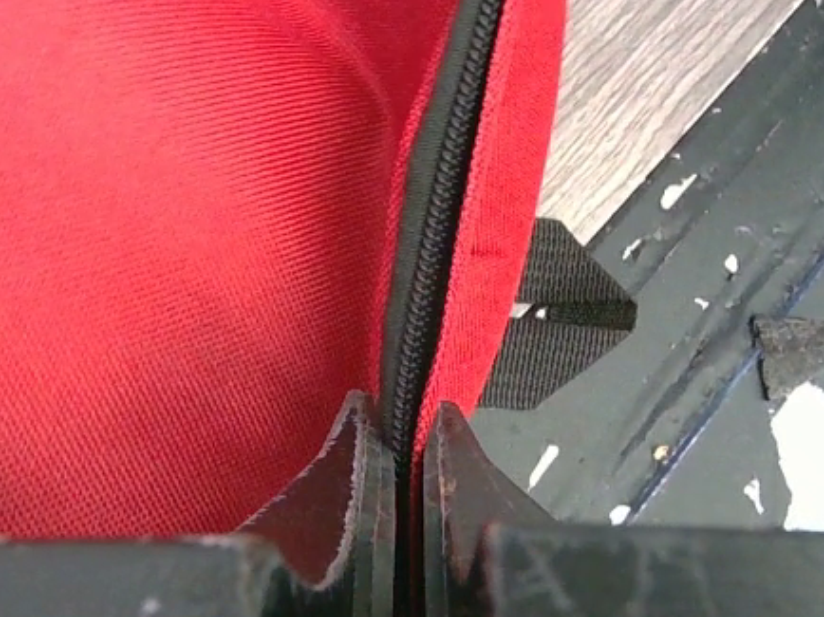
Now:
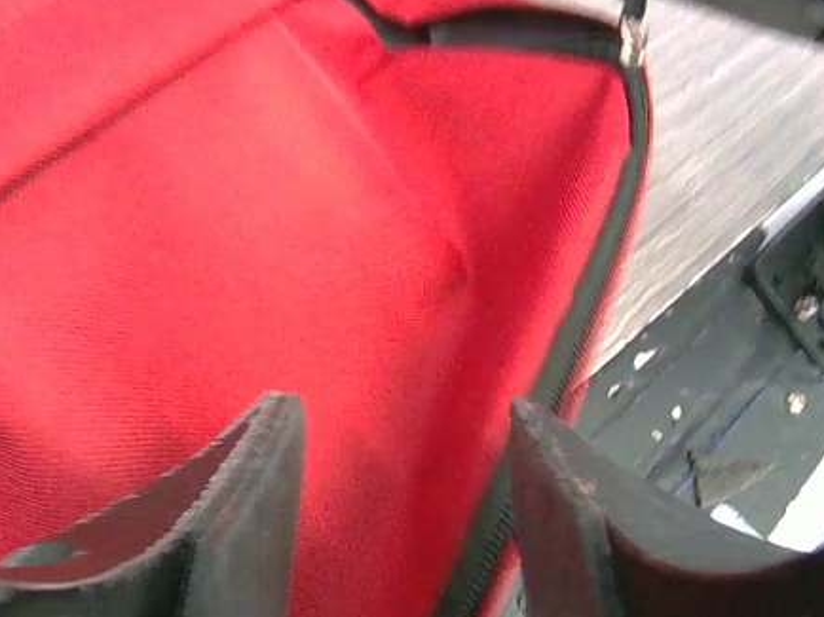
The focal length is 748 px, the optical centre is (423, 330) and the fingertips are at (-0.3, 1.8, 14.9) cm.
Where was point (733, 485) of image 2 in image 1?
[818, 363]
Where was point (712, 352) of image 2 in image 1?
[788, 157]
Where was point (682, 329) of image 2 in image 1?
[739, 131]
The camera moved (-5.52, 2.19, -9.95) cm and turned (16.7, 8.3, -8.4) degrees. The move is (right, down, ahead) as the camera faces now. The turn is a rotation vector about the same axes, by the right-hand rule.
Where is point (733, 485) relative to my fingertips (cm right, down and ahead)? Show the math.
In image 1: (818, 363)
Lens distortion: small
With the camera's turn undone = (818, 363) rotated by (-16.7, -8.3, 8.4) degrees = (684, 632)
Shift in y = 632 - 485 = 147 px
Pixels from centre = 632 - 330 = 302 px
Depth = (focal length * move down - pixels from centre * move ahead) / shift = (748 * 2.19 - 302 * (-9.95)) / 147 = (1638.12 - (-3004.9)) / 147 = 4643.02 / 147 = 31.6 cm
Right of the camera = (x - centre x) * depth / focal length = (733 - 423) * 31.6 / 748 = 13.1 cm
Down from the camera = (y - centre y) * depth / focal length = (485 - 330) * 31.6 / 748 = 6.5 cm
Offset = (right, down, depth) - fingertips = (13.1, 6.5, 31.6) - (-0.3, 1.8, 14.9) = (13.4, 4.7, 16.7) cm
Between the fingers? no
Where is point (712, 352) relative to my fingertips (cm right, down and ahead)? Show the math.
In image 1: (788, 157)
Lens distortion: small
With the camera's turn undone = (788, 157) rotated by (-16.7, -8.3, 8.4) degrees = (662, 425)
Shift in y = 425 - 352 = 73 px
Pixels from centre = 425 - 330 = 95 px
Depth = (focal length * move down - pixels from centre * move ahead) / shift = (748 * 2.19 - 95 * (-9.95)) / 73 = (1638.12 - (-945.25)) / 73 = 2583.37 / 73 = 35.4 cm
Right of the camera = (x - centre x) * depth / focal length = (712 - 423) * 35.4 / 748 = 13.7 cm
Down from the camera = (y - centre y) * depth / focal length = (352 - 330) * 35.4 / 748 = 1.0 cm
Offset = (right, down, depth) - fingertips = (13.7, 1.0, 35.4) - (-0.3, 1.8, 14.9) = (14.0, -0.8, 20.5) cm
Between the fingers? no
